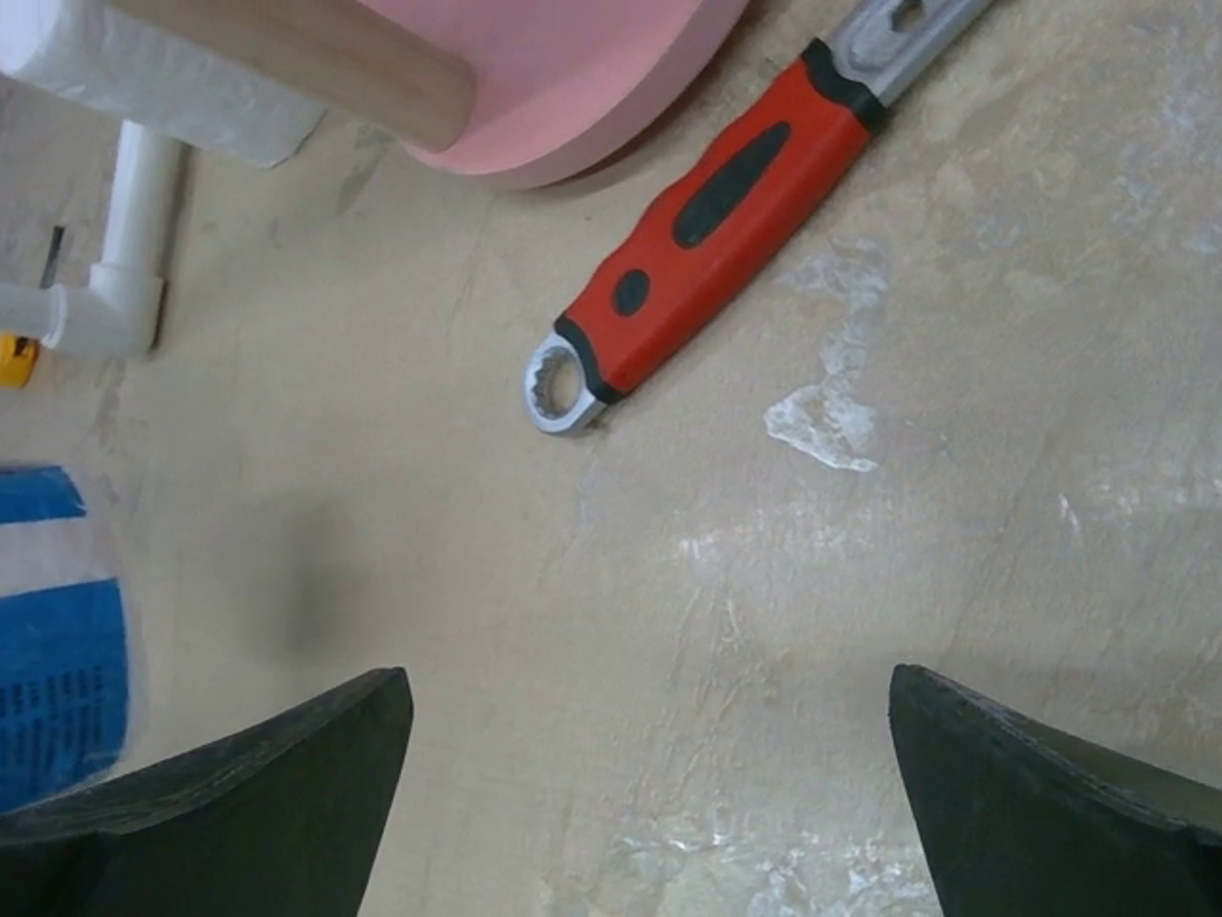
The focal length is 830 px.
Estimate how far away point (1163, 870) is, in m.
0.067
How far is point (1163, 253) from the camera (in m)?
0.169
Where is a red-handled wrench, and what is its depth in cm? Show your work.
Position in the image: (722, 218)
Endpoints: (706, 154), (789, 236)
Size in the image = sqrt((789 - 706)^2 + (236 - 154)^2) = 117 px
True size: about 3.2 cm
Distance = focal length * true size / size in the image = 830 * 3.2 / 117 = 22.7 cm
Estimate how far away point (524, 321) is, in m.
0.282
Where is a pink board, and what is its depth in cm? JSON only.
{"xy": [589, 65], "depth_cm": 23.1}
